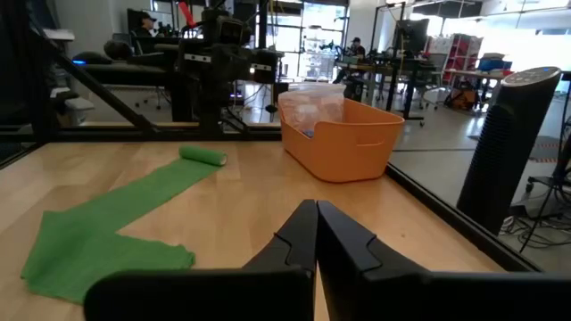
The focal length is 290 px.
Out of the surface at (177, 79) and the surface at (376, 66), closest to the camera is the surface at (177, 79).
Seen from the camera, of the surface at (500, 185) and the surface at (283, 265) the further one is the surface at (500, 185).
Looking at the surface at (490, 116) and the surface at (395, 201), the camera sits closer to the surface at (395, 201).
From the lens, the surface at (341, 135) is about 49.9cm away.
